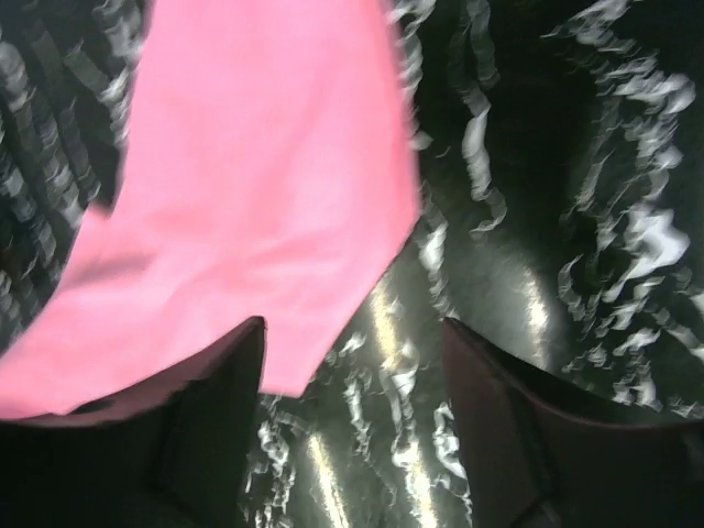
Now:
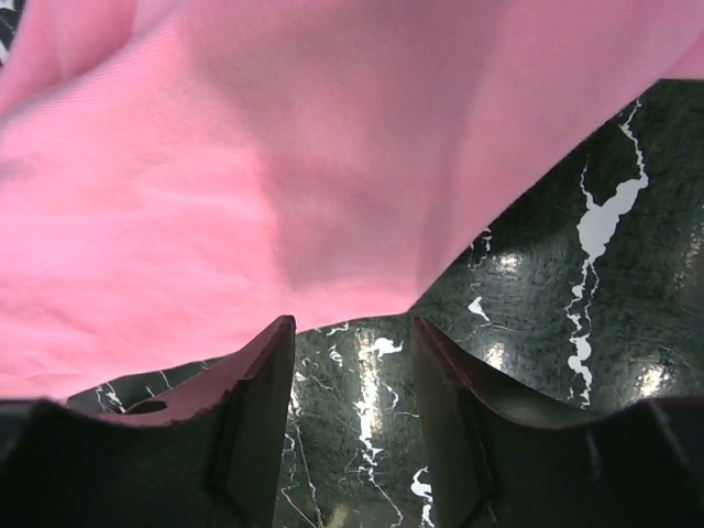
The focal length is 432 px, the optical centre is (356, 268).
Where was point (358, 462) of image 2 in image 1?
[356, 444]
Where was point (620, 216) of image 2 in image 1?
[438, 247]
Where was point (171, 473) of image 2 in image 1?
on the gripper
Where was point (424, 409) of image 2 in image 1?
on the gripper
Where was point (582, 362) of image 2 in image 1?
hidden
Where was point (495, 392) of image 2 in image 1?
on the gripper
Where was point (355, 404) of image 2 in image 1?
[345, 392]
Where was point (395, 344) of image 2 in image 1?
[359, 341]
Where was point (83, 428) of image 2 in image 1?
on the gripper
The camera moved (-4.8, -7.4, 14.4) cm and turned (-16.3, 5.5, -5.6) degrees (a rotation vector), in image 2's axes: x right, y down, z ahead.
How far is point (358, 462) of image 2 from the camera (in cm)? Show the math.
In image 1: (356, 444)
Lens distortion: small
Without the rotation = (356, 444) rotated by (16.3, -5.5, 5.6) degrees = (305, 310)
Shift in y = 310 - 462 = -152 px
Pixels from centre = 310 - 268 = 42 px
Depth = (focal length * move down - pixels from centre * move ahead) / shift = (432 * (-7.4) - 42 * 14.4) / (-152) = (-3196.8 - 604.8) / (-152) = -3801.6 / (-152) = 25.0 cm
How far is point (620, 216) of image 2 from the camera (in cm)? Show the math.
In image 1: (438, 247)
Lens distortion: small
Without the rotation = (438, 247) rotated by (16.3, -5.5, 5.6) degrees = (407, 127)
Shift in x = 407 - 620 = -213 px
Pixels from centre = 407 - 356 = 51 px
Depth = (focal length * move right - pixels from centre * move ahead) / shift = (432 * (-4.8) - 51 * 14.4) / (-213) = (-2073.6 - 734.4) / (-213) = -2808 / (-213) = 13.2 cm
